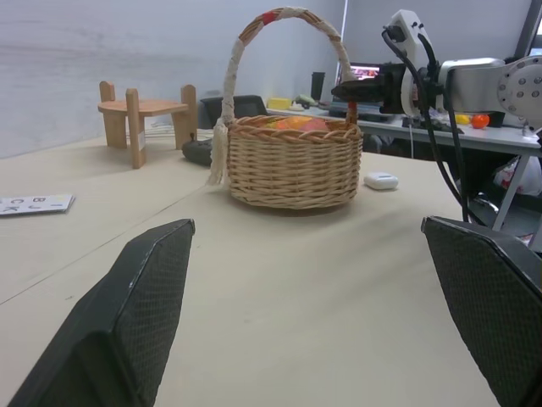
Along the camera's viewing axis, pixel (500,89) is 333mm out.
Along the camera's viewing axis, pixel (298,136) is 414mm out.
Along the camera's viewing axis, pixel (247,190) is 457mm out.
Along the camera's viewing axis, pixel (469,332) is 79mm out.
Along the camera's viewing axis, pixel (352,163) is 458mm out.
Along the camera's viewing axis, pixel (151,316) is 69mm out.
